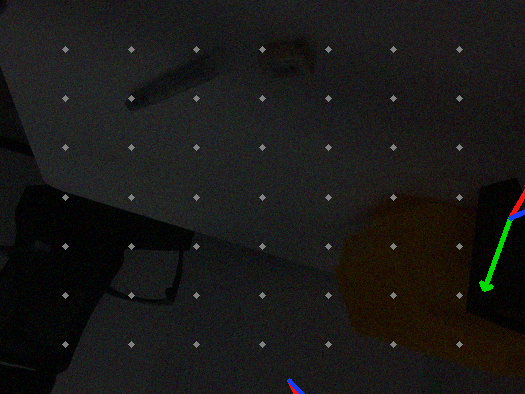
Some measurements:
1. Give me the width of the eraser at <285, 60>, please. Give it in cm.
It's about 2.1 cm across.
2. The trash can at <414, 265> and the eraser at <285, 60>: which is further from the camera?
Probably the trash can.
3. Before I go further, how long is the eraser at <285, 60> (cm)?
Roughly 3.5 cm.
